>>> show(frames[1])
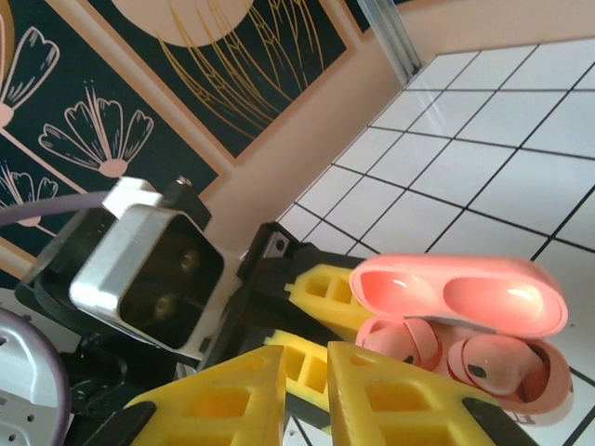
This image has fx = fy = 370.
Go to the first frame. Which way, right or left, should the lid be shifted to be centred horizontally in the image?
Left
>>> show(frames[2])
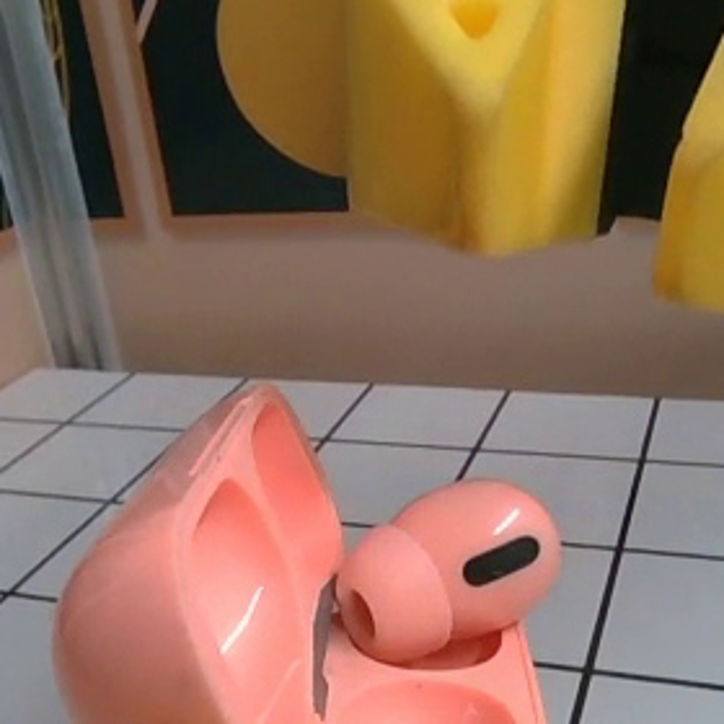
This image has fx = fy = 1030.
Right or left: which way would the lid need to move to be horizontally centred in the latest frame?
Right
